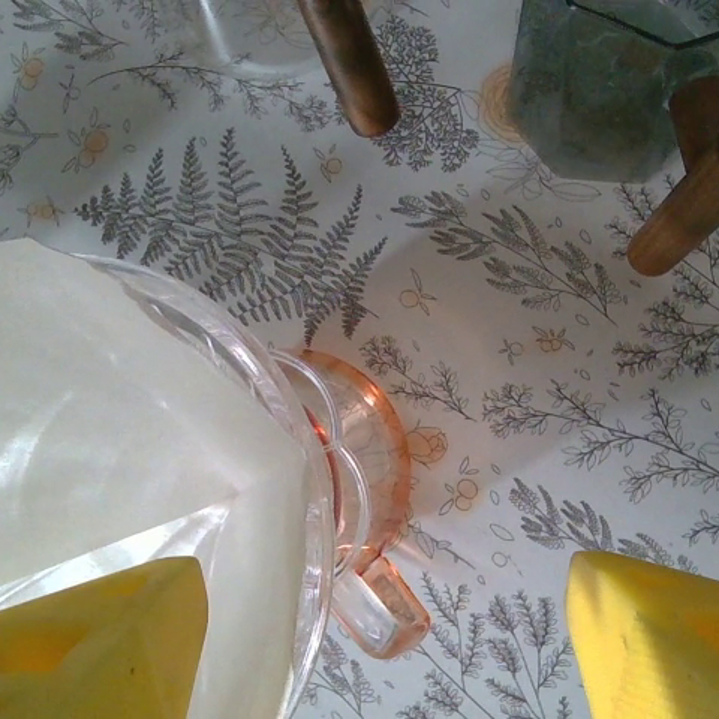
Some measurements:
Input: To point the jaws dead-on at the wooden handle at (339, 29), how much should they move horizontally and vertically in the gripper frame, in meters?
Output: 0.014 m left / 0.090 m up.
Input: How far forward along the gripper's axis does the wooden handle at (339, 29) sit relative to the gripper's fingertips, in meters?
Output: 0.161 m.
